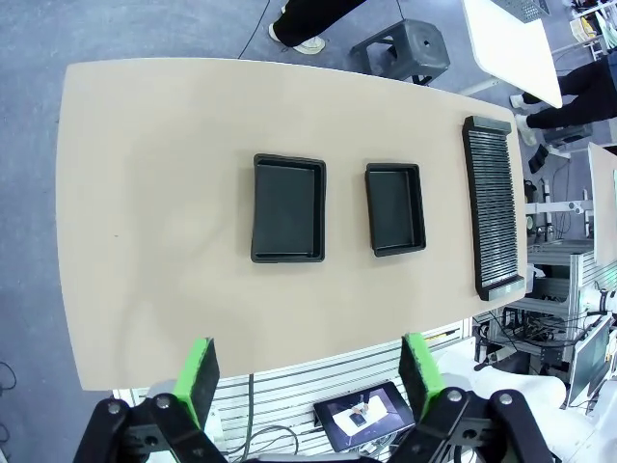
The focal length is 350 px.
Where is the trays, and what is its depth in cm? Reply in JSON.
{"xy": [289, 207], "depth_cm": 64.5}
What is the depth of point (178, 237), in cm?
56.8
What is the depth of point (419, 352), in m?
0.117
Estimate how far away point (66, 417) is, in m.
1.155
